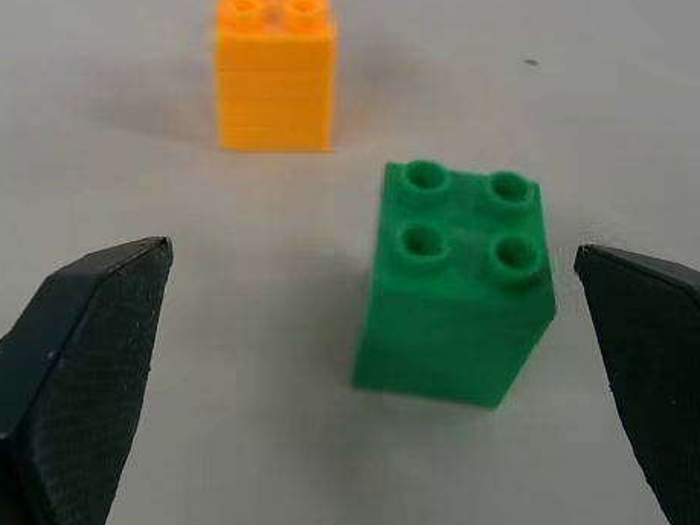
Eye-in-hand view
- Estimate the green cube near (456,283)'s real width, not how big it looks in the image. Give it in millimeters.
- 31 mm
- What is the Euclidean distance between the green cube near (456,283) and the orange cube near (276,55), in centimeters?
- 9 cm
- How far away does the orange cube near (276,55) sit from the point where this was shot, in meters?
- 0.16 m
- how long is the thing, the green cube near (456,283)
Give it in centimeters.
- 5 cm
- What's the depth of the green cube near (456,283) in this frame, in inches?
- 4 in
